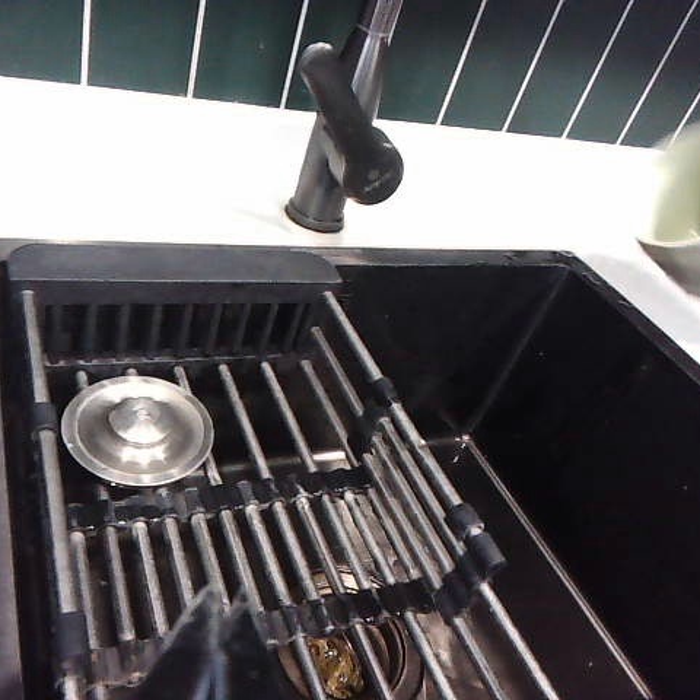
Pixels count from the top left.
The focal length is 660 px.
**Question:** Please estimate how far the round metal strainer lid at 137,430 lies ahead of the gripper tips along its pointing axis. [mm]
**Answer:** 242 mm

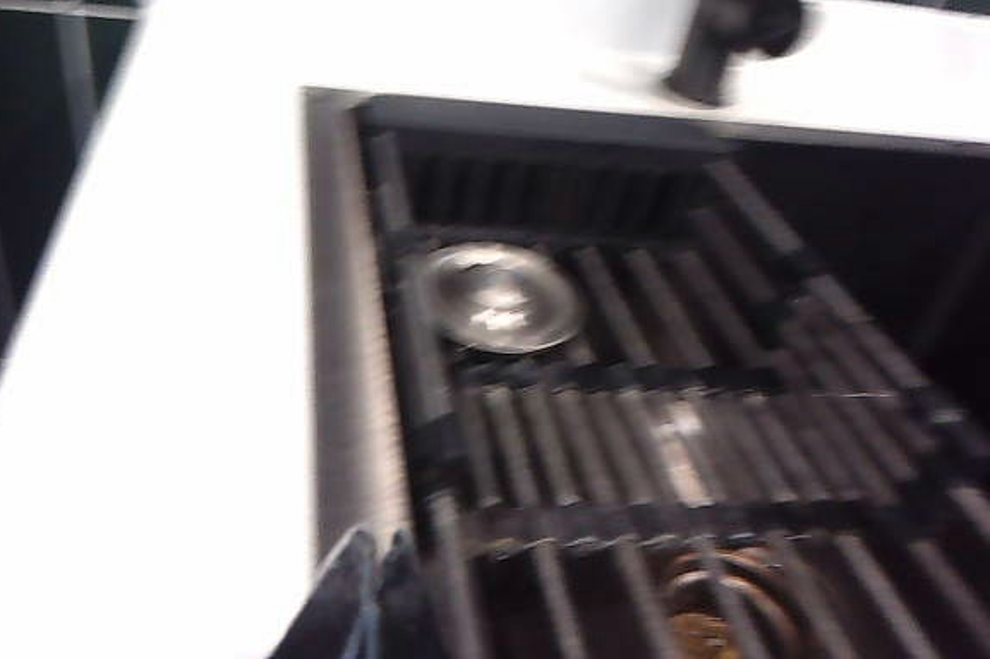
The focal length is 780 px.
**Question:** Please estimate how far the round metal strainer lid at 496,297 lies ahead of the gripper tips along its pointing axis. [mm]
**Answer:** 256 mm

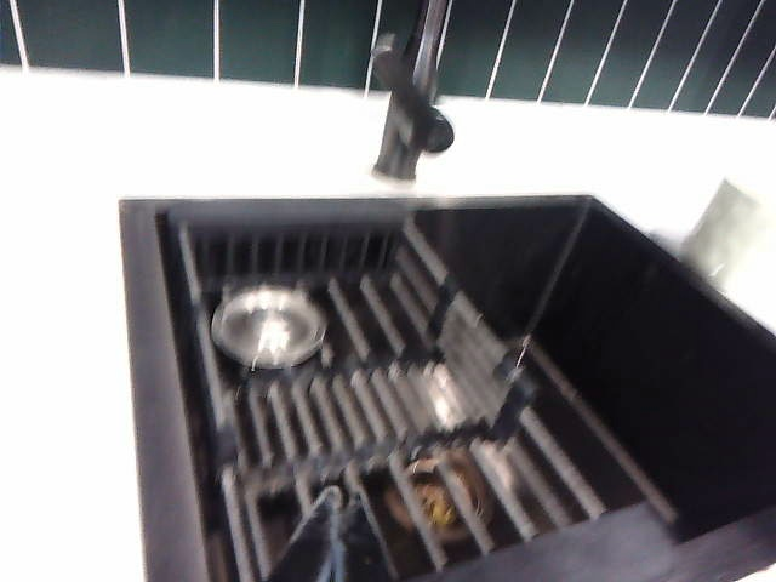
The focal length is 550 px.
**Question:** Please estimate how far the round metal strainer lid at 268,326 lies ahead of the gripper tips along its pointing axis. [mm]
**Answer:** 293 mm

